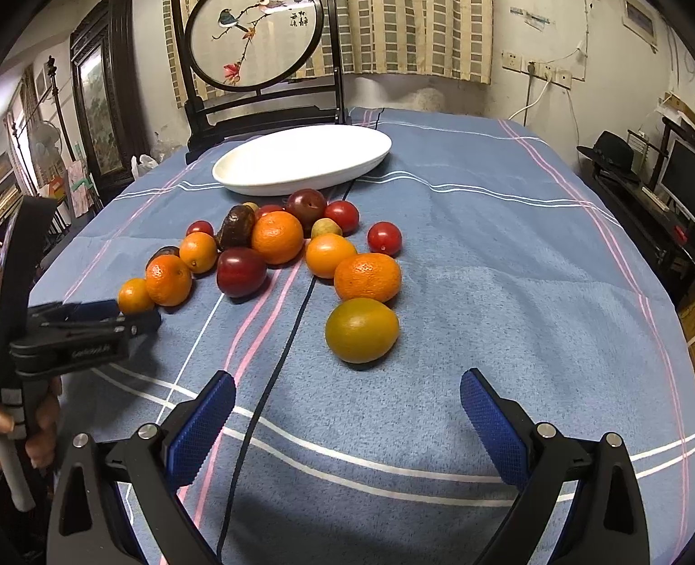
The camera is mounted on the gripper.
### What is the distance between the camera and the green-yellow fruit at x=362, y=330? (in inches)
It's 5.7 in away.

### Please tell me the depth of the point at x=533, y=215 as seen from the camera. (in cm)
Close to 25.9 cm.

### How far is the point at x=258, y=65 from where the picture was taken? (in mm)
About 419 mm.

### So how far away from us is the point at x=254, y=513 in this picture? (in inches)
3.9 in, roughly.

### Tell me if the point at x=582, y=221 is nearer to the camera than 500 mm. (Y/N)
Y

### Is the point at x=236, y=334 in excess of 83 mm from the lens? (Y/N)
Y

